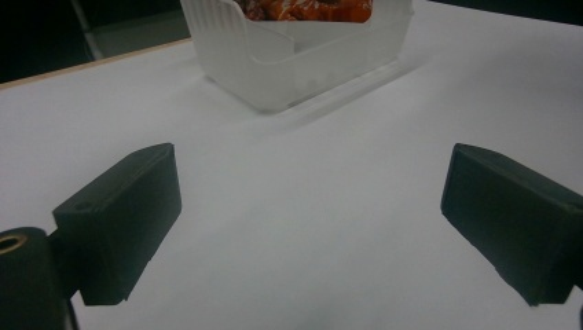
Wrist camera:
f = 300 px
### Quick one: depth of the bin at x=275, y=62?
0.244 metres

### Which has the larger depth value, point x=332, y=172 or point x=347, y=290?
point x=332, y=172

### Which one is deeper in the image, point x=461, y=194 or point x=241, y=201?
point x=241, y=201

